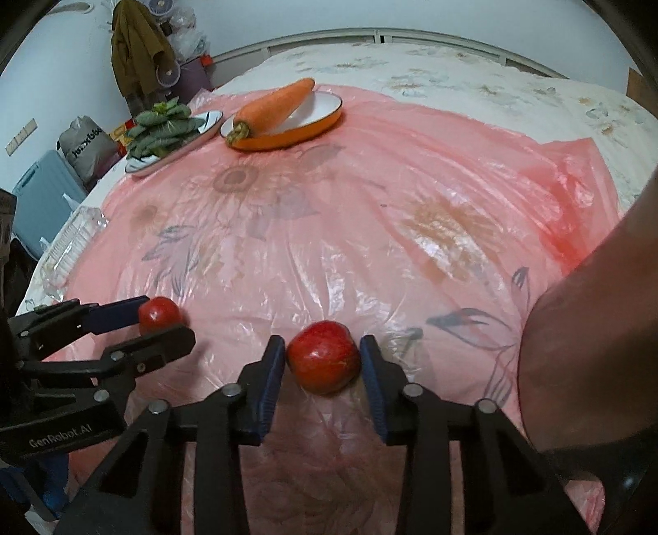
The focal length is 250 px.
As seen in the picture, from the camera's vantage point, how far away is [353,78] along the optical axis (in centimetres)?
39.5

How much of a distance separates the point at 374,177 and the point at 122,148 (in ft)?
5.778

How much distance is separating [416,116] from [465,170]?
0.110m

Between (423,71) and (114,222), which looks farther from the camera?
(423,71)

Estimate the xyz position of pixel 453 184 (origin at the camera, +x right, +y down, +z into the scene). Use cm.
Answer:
(10.7, -7.4, 17.7)

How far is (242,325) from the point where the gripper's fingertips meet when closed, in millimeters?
50

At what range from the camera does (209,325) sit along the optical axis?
0.475ft

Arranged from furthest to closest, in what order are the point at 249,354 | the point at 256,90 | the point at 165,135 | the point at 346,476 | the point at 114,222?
1. the point at 256,90
2. the point at 165,135
3. the point at 114,222
4. the point at 249,354
5. the point at 346,476

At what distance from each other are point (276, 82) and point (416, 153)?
45.4 centimetres

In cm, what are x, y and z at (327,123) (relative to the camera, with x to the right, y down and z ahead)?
(0.6, -18.0, 26.0)

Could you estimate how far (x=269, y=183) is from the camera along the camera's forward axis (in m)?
0.214

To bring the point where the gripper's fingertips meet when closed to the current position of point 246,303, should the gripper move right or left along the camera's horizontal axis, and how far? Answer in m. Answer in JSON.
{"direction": "left", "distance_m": 0.047}

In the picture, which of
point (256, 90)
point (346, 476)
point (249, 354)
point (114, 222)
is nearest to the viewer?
point (346, 476)

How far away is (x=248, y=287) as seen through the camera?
0.509 feet

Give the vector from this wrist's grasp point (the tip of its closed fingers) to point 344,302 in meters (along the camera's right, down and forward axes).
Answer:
(0.011, -0.022, 0.011)

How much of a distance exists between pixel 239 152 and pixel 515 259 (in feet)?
1.001

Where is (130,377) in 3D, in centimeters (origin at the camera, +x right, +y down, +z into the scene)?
(-8.7, 4.6, 8.3)

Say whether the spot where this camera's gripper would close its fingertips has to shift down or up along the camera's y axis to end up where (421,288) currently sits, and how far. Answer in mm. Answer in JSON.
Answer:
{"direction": "up", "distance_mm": 30}

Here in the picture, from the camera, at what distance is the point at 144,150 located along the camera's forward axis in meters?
0.261

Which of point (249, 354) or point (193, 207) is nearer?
point (249, 354)

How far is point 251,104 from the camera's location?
249 millimetres

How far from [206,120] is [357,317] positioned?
0.374 meters

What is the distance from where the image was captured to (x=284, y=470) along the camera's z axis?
9.5cm

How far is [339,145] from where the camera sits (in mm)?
239

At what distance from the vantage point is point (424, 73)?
1.362 ft

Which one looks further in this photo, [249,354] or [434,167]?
[434,167]

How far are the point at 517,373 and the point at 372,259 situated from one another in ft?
0.396
